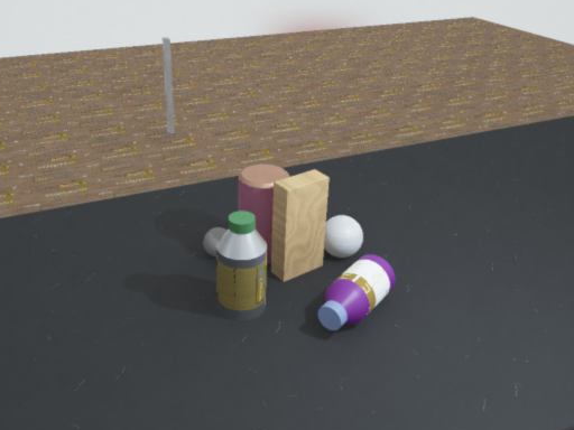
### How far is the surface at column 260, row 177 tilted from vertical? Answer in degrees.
89 deg

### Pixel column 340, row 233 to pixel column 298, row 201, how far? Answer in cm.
9.6 cm

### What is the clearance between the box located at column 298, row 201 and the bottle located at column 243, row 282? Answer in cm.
4.2 cm

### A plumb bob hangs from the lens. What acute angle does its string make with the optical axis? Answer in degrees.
60 deg

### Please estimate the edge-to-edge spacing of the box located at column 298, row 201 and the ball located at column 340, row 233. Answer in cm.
1.1 cm

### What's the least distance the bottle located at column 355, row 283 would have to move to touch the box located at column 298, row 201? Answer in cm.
5.4 cm

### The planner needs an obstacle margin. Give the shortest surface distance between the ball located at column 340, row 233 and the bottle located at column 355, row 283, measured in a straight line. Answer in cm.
4.0 cm

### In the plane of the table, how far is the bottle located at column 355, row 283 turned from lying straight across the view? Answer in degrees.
55 deg

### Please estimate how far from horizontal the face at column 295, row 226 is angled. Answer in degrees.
90 deg

